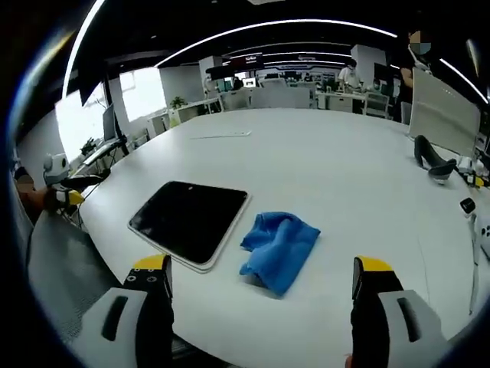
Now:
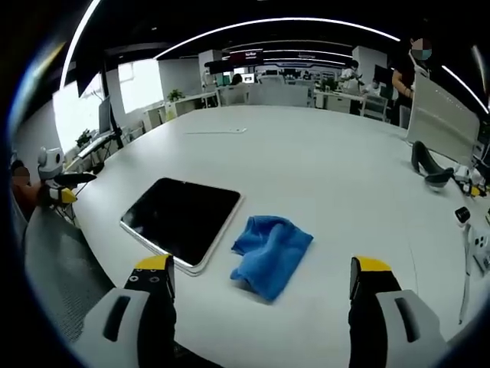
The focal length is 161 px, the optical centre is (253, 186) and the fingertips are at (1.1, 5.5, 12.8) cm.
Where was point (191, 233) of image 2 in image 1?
[199, 232]
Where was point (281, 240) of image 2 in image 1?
[289, 235]
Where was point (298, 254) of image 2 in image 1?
[307, 248]
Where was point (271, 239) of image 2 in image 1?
[279, 235]
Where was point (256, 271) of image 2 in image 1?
[265, 265]
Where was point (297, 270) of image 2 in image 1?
[306, 263]
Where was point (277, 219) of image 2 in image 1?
[284, 215]
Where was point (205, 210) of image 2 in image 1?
[213, 210]
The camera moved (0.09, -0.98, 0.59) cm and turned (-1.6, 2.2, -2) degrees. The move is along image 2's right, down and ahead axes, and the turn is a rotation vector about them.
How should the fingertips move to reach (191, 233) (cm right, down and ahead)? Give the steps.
Match in image 1: (199, 232)
Lens distortion: small
Corrected for the turn = (199, 232) rotated by (1.6, -2.2, 2) degrees = (191, 226)
Shift in y = 226 - 233 = -7 px, too small to triangulate
Estimated depth ≈ 22.1 cm
Right of the camera ≈ -9.4 cm
Down from the camera ≈ 7.1 cm
Offset = (right, down, depth) - fingertips = (-9.4, 7.1, 22.1) - (1.1, 5.5, 12.8) = (-10.5, 1.6, 9.3) cm
Is that point where the fingertips would close? no
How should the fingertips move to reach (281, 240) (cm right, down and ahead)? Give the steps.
Match in image 1: (289, 235)
Lens distortion: small
Corrected for the turn = (289, 235) rotated by (1.6, -2.2, 2) degrees = (281, 231)
Shift in y = 231 - 240 = -9 px, too small to triangulate
Estimated depth ≈ 19.0 cm
Right of the camera ≈ 3.4 cm
Down from the camera ≈ 6.8 cm
Offset = (right, down, depth) - fingertips = (3.4, 6.8, 19.0) - (1.1, 5.5, 12.8) = (2.3, 1.3, 6.2) cm
Is that point where the fingertips would close? no
